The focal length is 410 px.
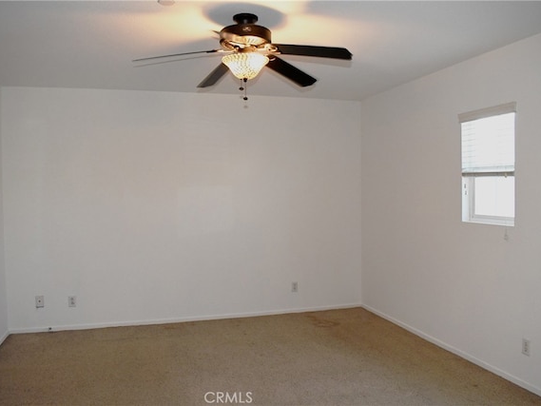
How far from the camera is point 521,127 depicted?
286cm

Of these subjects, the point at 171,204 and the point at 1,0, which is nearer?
the point at 1,0

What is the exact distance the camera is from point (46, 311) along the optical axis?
4.12 meters

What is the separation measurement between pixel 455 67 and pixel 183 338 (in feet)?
11.2

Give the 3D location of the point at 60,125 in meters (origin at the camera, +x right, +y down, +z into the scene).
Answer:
(-2.09, -0.76, 4.11)

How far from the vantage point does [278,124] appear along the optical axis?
15.3 feet

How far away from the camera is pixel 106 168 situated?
4.21 metres

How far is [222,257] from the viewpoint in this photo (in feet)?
14.9

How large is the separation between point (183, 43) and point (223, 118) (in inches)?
66.3

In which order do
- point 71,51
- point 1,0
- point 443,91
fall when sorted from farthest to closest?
point 443,91
point 71,51
point 1,0

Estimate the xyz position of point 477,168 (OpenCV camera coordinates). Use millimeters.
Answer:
(1654, -273, 3305)

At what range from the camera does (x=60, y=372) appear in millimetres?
3209

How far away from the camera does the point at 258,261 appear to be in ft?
15.2

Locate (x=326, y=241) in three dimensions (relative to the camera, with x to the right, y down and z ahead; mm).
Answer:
(658, 457, 4852)

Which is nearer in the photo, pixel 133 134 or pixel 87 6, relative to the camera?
pixel 87 6

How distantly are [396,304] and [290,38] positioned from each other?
9.52 ft

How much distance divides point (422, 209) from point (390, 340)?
1.26 meters

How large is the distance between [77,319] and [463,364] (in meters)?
3.60

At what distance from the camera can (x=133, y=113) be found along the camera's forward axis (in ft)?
14.0

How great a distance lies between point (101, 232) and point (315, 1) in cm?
313

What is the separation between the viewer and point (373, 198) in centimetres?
472

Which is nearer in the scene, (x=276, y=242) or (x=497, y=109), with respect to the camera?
(x=497, y=109)

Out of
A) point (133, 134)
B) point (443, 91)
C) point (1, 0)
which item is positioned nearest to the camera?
point (1, 0)
